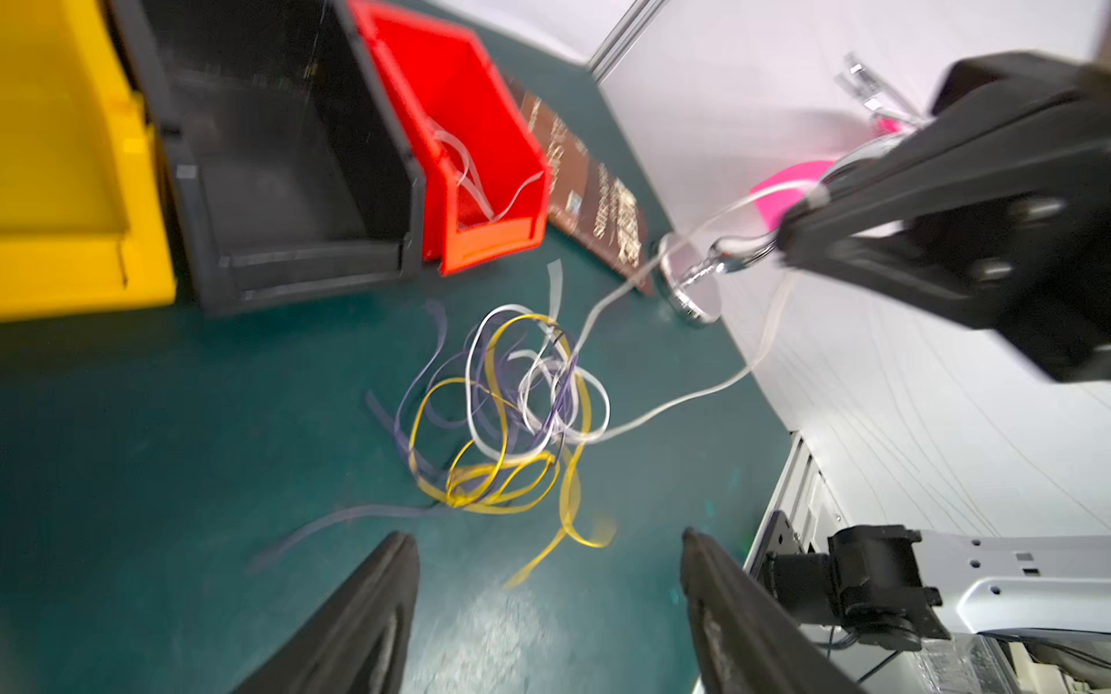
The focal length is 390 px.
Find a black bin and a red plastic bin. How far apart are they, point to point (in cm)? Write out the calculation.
Black bin: pixel (295, 177), depth ≈ 27.1 cm
Red plastic bin: pixel (445, 88), depth ≈ 36.5 cm
Gap across the image ≈ 13.9 cm
Depth gap = 36.5 - 27.1 = 9.4 cm
Distance = sqrt(gap across the image^2 + depth gap^2) = sqrt(13.9^2 + 9.4^2) = 16.8 cm
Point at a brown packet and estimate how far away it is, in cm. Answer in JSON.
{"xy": [596, 213], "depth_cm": 47.6}
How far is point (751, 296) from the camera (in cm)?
67.2
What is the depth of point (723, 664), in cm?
7.9
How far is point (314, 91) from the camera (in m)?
0.291
